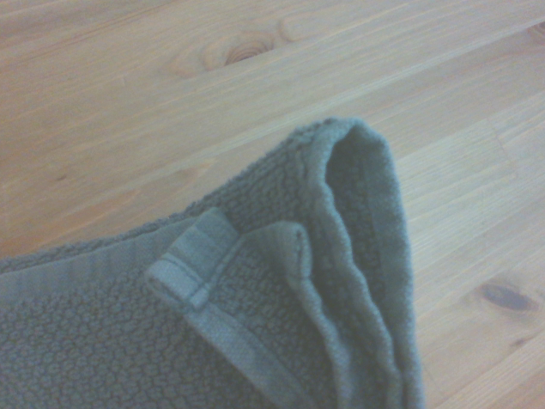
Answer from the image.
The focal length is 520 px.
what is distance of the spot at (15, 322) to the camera 23.0 centimeters
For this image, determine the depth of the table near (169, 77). 29.5 centimeters
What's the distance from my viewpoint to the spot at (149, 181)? 28.0 centimeters
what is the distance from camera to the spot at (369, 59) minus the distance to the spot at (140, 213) 6.3 centimeters
